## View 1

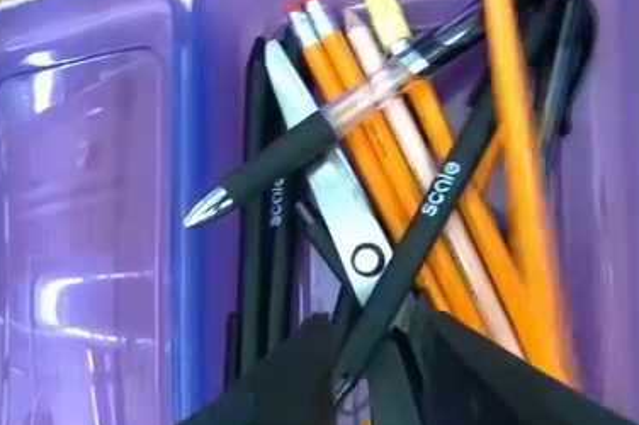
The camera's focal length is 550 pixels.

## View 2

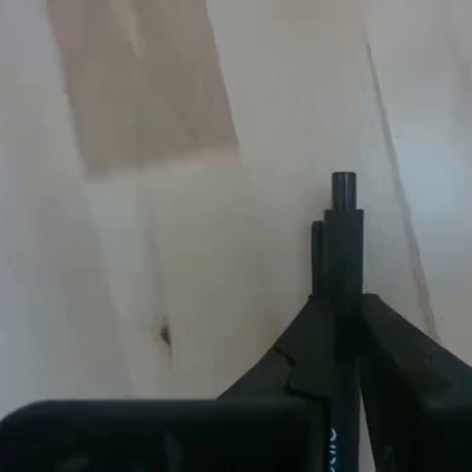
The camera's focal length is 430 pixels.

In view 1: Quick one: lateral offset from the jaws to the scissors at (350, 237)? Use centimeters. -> Roughly 0.4 centimetres left for the scissors at (350, 237).
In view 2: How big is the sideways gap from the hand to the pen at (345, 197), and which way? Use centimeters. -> 0.2 centimetres right, approximately.
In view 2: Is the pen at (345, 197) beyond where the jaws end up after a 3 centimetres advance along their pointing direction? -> no
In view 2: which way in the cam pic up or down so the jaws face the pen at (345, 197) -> Shift up.
